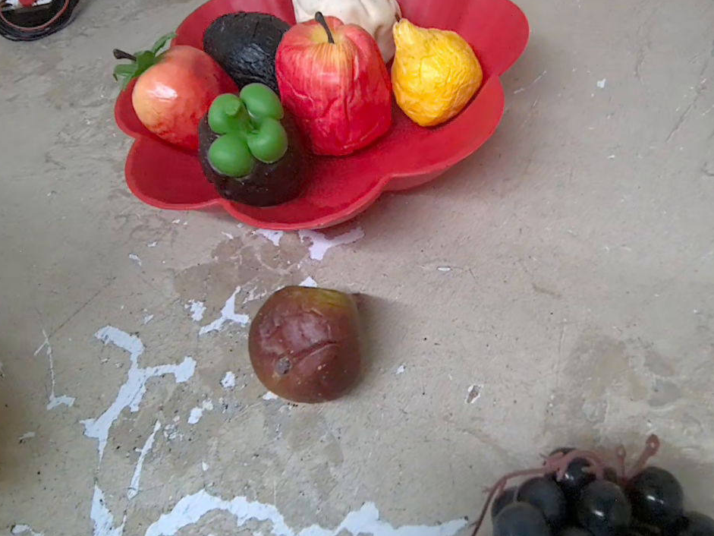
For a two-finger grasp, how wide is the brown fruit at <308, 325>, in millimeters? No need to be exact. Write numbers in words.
fifty millimetres

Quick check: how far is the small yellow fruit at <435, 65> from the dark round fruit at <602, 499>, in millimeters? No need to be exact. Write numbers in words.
two hundred thirty-six millimetres

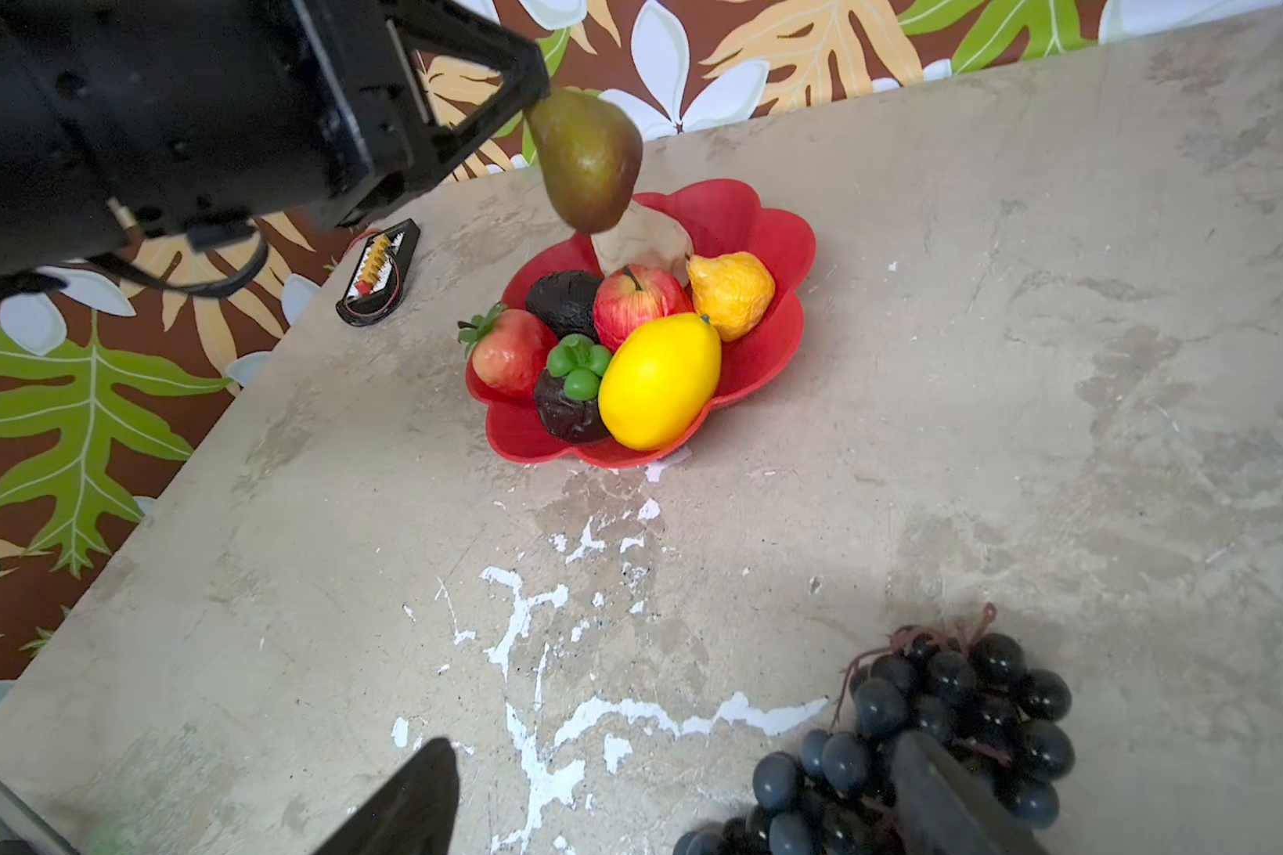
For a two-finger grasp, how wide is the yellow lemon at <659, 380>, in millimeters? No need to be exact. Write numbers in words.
fifty-six millimetres

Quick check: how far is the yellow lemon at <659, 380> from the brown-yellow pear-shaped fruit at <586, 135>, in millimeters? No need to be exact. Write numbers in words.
one hundred twelve millimetres

